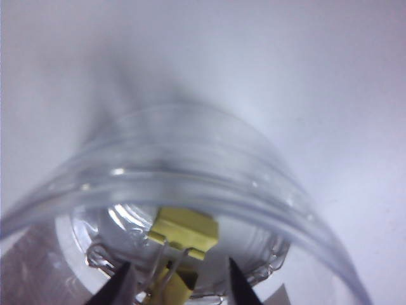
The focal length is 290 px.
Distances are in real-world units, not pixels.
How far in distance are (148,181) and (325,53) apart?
0.08 m

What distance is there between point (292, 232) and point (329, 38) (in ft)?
0.25

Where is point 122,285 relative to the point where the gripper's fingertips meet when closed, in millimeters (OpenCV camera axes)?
(-16, 1, -11)

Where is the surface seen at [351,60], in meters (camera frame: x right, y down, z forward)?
(0.050, -0.033, 0.102)

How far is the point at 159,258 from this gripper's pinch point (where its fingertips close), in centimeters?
3.4

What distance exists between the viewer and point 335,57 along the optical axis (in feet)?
0.33

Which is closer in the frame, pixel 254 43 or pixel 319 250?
pixel 254 43

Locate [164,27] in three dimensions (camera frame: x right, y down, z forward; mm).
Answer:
(-15, -43, 98)

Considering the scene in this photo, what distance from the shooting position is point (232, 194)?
11.5 centimetres

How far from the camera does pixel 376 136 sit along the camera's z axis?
0.11m

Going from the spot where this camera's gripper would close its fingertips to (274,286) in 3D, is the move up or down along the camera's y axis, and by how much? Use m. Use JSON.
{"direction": "down", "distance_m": 0.024}

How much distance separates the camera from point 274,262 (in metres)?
0.13

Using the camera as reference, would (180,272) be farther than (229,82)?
Yes

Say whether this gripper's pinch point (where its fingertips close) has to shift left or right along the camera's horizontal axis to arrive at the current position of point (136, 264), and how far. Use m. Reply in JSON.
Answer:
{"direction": "left", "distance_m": 0.023}

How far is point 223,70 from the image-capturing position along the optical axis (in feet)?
0.34

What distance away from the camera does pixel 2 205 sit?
0.401ft

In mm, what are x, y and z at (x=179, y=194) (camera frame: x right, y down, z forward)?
(-11, 16, 115)

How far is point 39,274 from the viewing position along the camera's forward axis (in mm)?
129

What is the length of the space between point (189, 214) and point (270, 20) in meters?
0.08

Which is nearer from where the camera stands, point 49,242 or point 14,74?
point 14,74

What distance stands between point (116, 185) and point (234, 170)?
0.155ft

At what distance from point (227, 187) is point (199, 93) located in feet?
0.12

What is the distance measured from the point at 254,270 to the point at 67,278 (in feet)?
0.28

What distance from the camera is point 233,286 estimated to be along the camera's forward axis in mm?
80

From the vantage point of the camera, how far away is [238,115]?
0.357 ft
